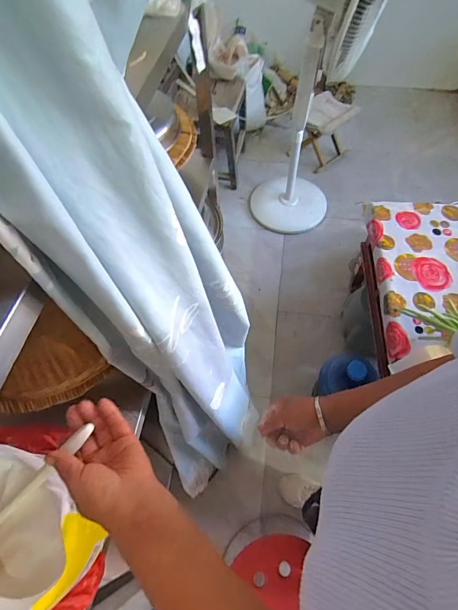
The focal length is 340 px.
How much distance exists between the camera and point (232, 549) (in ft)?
3.890

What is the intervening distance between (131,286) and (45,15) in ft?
0.833

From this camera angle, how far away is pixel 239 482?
4.097 ft

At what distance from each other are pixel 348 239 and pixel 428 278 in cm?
79.1

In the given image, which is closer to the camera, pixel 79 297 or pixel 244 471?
pixel 79 297

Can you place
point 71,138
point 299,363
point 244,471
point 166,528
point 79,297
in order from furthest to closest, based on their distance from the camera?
point 299,363
point 244,471
point 79,297
point 166,528
point 71,138

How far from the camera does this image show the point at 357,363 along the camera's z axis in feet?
3.407

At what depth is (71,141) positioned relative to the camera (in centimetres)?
26.4

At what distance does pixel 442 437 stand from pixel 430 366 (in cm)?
25.8

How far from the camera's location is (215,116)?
1522 millimetres

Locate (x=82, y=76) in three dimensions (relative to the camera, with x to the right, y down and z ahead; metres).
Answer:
(-0.098, -0.154, 0.221)

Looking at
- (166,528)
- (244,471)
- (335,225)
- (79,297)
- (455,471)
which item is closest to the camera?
(455,471)

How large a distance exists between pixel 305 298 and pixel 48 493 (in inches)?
50.52

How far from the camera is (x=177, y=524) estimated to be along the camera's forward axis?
0.350 m

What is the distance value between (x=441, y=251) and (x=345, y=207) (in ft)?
2.834

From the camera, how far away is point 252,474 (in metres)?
1.261

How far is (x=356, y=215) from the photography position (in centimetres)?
176.1

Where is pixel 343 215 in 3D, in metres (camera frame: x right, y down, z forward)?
(0.616, -0.486, 1.773)

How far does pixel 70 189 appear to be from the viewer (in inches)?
11.32

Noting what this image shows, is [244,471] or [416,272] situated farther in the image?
[244,471]

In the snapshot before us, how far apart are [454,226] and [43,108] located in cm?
120.2

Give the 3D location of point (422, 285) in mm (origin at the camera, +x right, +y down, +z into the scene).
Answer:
(566, -62, 969)

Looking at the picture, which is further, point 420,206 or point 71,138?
point 420,206
